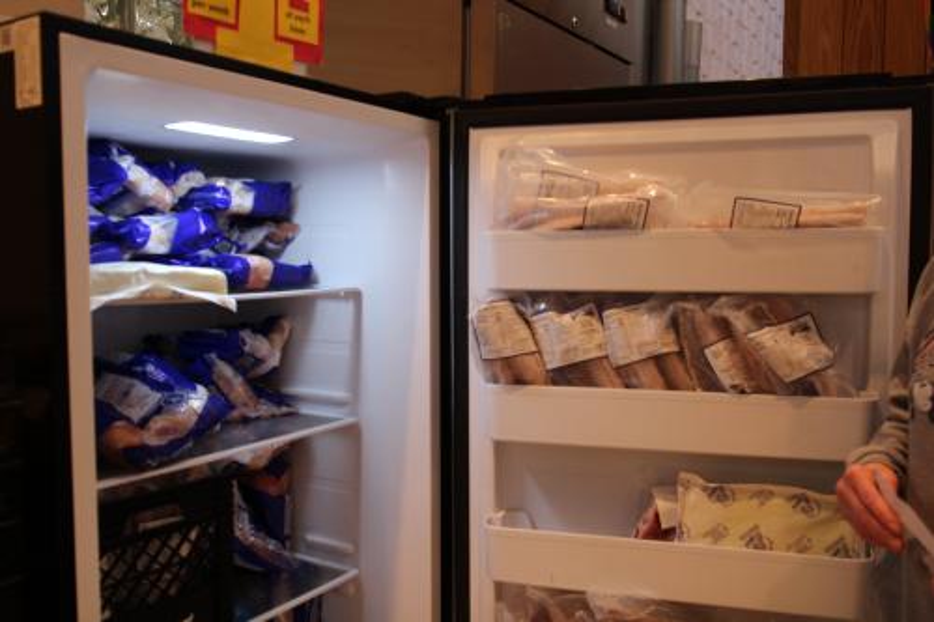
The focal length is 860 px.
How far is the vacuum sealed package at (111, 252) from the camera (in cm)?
113.9
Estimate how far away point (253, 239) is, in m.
1.465
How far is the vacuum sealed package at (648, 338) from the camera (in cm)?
116.0
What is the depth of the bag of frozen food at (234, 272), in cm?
135.3
